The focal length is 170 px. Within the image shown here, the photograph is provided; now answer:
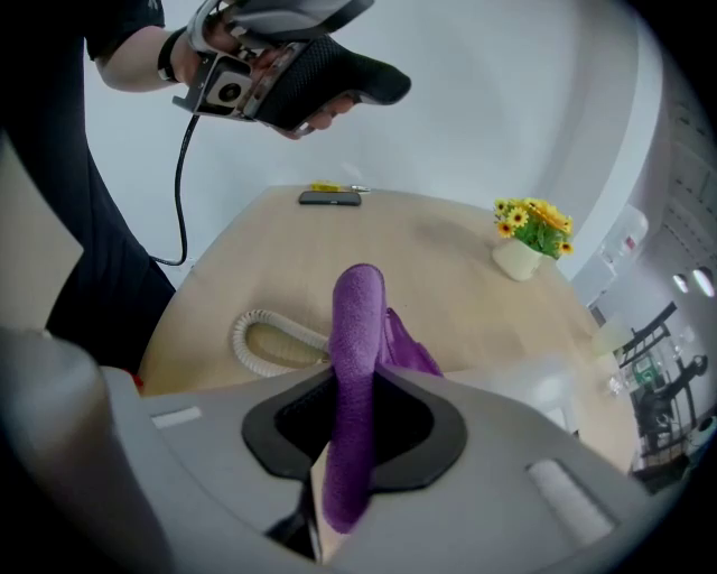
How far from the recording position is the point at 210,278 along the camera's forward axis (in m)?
0.218

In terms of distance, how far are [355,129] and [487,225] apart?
1.744 ft

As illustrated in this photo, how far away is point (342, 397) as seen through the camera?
87mm

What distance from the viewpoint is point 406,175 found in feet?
1.735

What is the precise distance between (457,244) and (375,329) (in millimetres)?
351

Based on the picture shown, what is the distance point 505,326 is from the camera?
21.2 centimetres

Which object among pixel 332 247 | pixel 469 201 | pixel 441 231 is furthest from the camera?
pixel 469 201

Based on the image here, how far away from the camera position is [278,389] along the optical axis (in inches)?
2.55

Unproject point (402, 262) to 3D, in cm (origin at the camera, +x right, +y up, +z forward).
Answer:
(7.4, 3.4, 28.7)

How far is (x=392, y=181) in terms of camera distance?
541mm

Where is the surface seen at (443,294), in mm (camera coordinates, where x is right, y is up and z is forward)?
(128, -18, 246)

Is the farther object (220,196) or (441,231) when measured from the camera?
(220,196)

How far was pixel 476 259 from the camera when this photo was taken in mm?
326

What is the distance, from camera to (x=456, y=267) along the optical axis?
298 millimetres

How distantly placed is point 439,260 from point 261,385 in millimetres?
323

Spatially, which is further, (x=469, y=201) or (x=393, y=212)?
(x=469, y=201)

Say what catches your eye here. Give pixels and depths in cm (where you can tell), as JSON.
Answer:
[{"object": "cloth", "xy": [355, 336], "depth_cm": 10.1}, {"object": "coiled cord", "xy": [241, 339]}]

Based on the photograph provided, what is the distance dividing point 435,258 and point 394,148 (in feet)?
1.384
